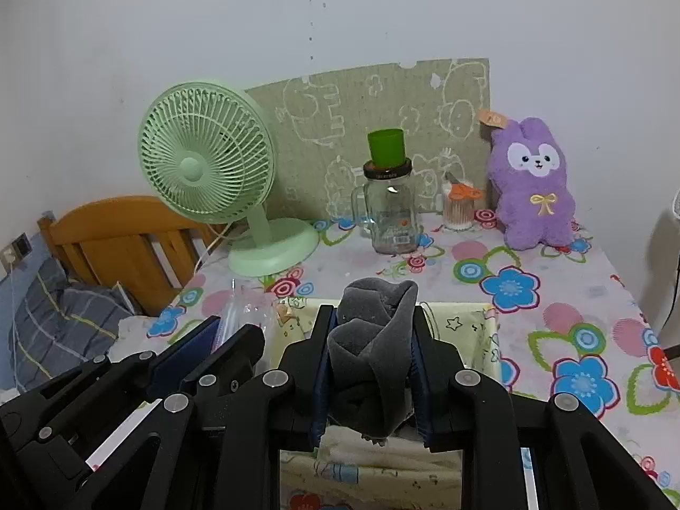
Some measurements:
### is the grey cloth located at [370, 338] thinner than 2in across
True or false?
true

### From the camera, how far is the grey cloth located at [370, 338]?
9.7cm

